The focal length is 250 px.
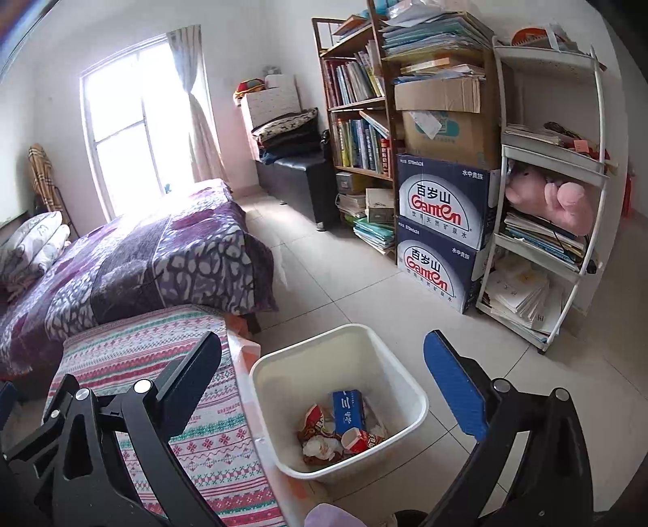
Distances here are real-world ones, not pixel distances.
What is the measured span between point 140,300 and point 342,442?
611mm

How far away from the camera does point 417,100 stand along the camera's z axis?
22.70 inches

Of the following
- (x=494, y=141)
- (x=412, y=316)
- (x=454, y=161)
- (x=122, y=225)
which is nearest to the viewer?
(x=494, y=141)

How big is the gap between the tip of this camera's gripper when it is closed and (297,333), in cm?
68.7

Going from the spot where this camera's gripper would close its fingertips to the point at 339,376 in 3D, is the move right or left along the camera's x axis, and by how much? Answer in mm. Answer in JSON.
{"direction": "right", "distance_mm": 31}

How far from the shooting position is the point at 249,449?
24.9cm

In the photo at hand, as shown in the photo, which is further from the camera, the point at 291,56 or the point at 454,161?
the point at 291,56

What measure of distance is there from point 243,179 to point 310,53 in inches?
57.31

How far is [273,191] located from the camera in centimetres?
205.6

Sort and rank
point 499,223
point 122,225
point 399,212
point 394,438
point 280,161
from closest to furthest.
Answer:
1. point 394,438
2. point 499,223
3. point 399,212
4. point 122,225
5. point 280,161

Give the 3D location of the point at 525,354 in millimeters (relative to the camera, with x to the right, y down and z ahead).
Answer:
(602, 267, 532)

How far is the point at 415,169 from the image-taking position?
72.9 cm

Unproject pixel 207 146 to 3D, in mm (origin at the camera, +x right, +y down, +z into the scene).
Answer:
(-1137, -1153, 2049)

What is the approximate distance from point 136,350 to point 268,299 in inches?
15.07

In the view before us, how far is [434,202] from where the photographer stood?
27.98 inches

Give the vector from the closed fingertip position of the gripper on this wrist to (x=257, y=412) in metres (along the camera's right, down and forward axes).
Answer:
(-0.096, 0.173, 0.173)

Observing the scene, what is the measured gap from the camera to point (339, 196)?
1.281 m

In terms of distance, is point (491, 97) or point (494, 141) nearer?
point (491, 97)

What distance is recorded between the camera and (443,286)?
2.547ft

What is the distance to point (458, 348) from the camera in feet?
2.054

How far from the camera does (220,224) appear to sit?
2.377 feet

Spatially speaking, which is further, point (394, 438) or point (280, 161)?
point (280, 161)

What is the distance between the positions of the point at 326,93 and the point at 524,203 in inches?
39.53

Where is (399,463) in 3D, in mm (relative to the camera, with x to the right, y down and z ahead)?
(163, 427, 393)

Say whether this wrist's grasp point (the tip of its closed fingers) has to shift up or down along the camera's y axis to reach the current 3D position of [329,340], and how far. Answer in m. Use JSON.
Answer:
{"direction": "down", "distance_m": 0.094}

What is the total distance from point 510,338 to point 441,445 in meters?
0.410

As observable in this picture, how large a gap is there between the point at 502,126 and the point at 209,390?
85.4 cm
